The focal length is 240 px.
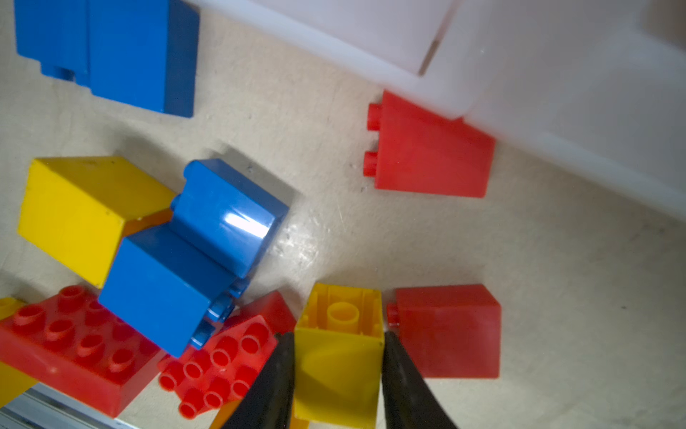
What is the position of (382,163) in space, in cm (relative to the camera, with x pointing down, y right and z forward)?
(-1.7, 1.6, 9.0)

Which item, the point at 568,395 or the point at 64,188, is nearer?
the point at 64,188

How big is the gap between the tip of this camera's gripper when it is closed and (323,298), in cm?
2.0

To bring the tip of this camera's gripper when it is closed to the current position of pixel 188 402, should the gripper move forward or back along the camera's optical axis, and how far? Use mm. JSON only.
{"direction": "forward", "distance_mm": 18}

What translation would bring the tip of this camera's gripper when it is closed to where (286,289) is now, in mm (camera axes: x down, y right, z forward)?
(-14, -26, 28)

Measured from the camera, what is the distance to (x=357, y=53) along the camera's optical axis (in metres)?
0.063

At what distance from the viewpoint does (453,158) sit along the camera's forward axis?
0.284ft

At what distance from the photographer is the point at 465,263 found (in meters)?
0.108

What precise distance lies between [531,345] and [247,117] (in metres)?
0.162

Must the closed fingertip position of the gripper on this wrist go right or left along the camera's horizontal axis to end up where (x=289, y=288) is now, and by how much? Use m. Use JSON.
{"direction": "left", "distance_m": 0.024}

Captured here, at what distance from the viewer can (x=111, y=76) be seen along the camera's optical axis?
9.5 centimetres

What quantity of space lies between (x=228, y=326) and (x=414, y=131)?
0.366ft

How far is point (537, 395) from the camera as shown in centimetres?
11.7

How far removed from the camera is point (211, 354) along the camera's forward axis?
4.17 inches

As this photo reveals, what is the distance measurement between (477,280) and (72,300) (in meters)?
0.203

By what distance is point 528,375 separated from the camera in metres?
0.116

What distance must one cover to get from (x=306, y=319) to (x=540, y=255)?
0.101m

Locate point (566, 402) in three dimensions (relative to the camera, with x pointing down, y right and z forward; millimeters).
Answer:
(86, 109, 116)

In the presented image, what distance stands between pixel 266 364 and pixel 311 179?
0.068m

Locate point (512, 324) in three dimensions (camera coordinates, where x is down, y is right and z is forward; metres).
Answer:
(0.049, 0.080, 0.111)

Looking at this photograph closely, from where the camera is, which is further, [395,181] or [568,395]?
[568,395]

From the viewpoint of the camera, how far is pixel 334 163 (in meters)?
0.105

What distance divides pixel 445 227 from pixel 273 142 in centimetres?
8.3

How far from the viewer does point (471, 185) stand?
0.088m
